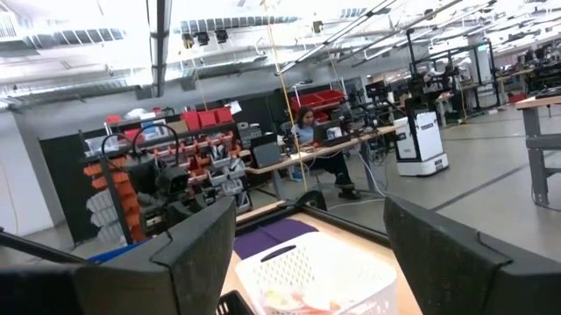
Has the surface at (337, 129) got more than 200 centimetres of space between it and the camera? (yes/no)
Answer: yes
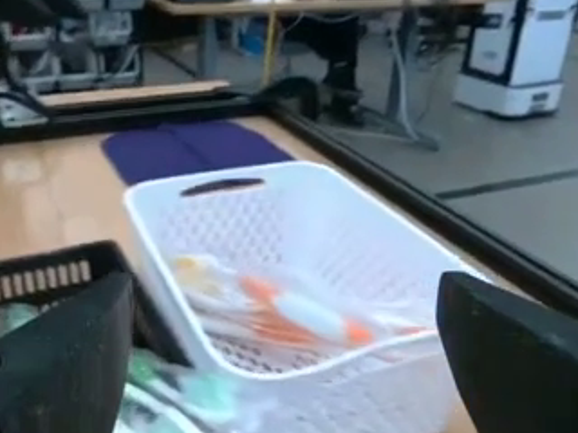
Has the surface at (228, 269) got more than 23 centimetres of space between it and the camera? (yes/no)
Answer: yes
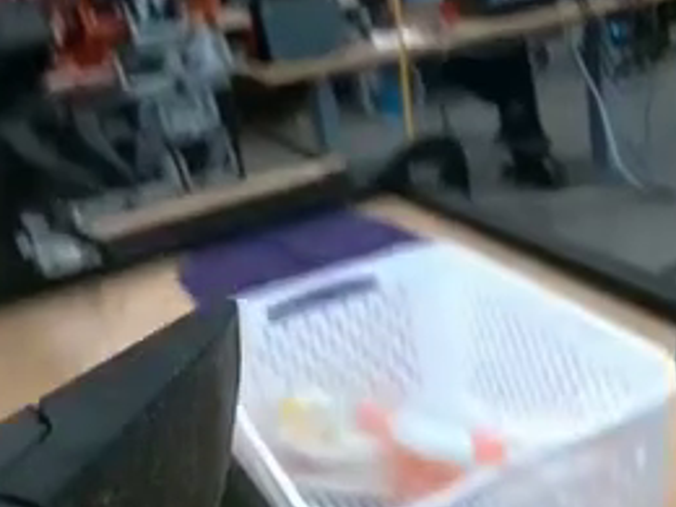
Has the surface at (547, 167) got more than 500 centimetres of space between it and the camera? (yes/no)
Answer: no
